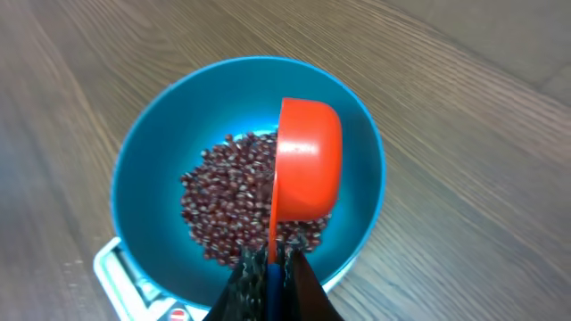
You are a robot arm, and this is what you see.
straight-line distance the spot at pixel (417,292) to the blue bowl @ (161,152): 223 millimeters
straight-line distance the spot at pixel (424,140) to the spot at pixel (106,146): 333 millimeters
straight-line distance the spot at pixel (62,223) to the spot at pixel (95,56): 225 millimeters
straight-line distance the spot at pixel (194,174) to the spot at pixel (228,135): 43 millimeters
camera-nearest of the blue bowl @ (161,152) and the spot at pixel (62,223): the blue bowl @ (161,152)
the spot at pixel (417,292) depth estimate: 226 millimeters
